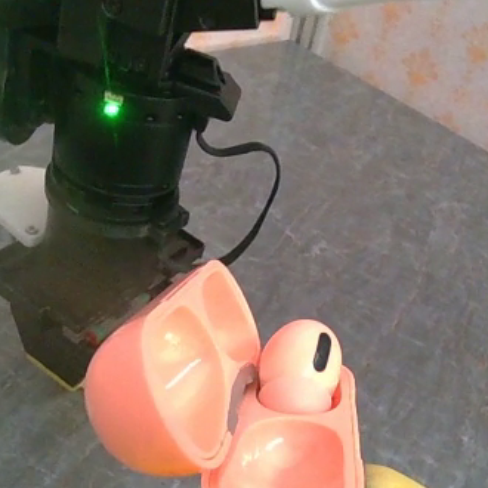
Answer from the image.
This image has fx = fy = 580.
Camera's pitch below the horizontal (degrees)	37°
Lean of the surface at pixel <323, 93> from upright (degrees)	90°
